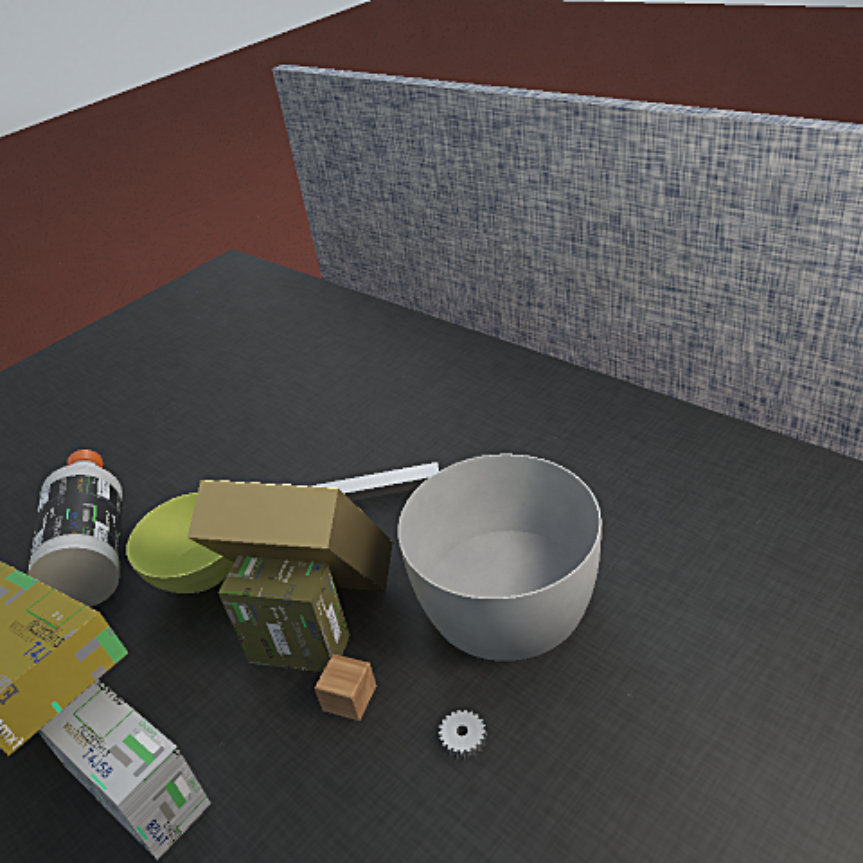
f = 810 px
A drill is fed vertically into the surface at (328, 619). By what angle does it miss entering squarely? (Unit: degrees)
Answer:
90
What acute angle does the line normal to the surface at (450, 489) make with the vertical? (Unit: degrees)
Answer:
87
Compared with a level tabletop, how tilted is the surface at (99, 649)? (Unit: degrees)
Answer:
73
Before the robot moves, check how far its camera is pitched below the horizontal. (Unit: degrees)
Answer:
38
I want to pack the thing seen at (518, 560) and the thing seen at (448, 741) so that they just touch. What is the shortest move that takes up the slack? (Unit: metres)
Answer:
0.041
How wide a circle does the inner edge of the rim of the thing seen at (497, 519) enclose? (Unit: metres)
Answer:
0.132
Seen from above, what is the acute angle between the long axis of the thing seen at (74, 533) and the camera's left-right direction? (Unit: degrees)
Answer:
74
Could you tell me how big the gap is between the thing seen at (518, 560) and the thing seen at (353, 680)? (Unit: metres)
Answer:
0.051
